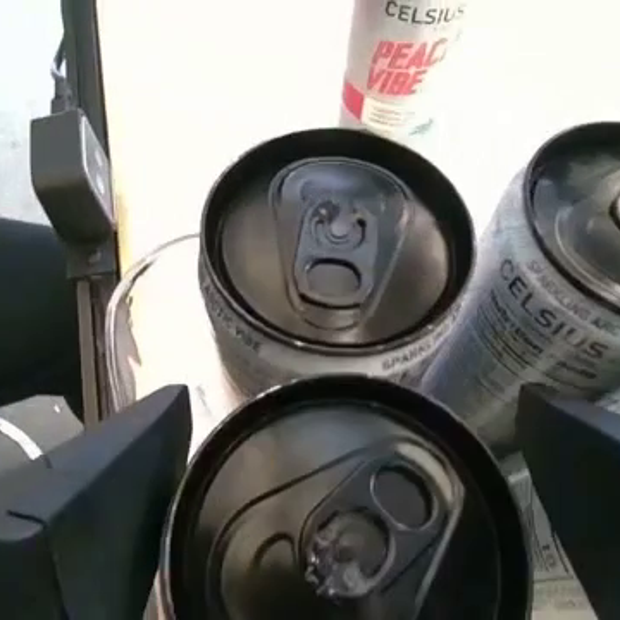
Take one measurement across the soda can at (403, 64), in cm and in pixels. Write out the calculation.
Real span: about 4.9 cm
Edges: (348, 56), (445, 71)
Span in pixels = sqrt((445 - 348)^2 + (71 - 56)^2) = 98 px
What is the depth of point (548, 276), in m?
0.11
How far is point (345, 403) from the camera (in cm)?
9.1
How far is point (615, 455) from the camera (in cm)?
7.7
